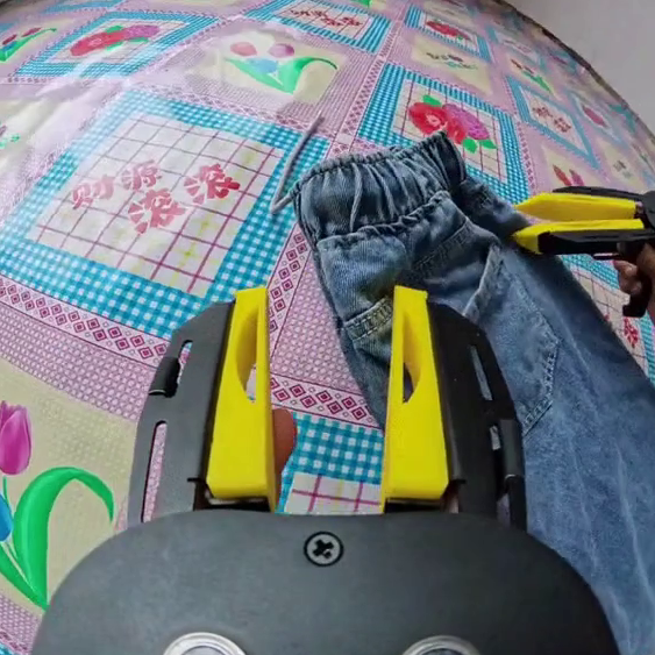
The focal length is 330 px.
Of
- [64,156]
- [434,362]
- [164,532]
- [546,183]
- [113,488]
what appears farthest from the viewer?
[546,183]

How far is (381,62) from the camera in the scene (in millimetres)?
416

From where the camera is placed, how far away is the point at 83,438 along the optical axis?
0.560 ft

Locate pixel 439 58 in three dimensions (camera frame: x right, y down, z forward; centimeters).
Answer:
(22.0, -52.2, 48.4)

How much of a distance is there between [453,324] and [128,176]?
28.9 cm

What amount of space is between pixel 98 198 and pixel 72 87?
0.221 m

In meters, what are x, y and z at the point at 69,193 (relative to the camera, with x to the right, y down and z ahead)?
(-0.229, -0.112, 0.220)

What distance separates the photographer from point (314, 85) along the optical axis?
0.347m

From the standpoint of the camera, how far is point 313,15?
1.461 ft

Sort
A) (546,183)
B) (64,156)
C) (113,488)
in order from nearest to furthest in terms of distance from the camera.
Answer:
(113,488) < (64,156) < (546,183)

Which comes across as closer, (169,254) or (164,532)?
(164,532)

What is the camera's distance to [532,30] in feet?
2.939

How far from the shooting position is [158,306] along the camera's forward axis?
21.3 centimetres

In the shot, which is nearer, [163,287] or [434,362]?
[434,362]

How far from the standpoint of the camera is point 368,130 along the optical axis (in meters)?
0.335

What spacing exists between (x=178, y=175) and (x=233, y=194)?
5.6 cm

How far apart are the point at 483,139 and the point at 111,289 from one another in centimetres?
49.7

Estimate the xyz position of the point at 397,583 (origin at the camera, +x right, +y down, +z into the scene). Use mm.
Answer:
(11, 43, 44)

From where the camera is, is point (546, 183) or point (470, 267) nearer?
point (470, 267)

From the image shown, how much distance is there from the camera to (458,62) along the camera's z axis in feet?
1.653

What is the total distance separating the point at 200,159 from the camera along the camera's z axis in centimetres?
26.4

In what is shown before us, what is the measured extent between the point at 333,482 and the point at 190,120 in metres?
0.352

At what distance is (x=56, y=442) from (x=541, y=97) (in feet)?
3.349
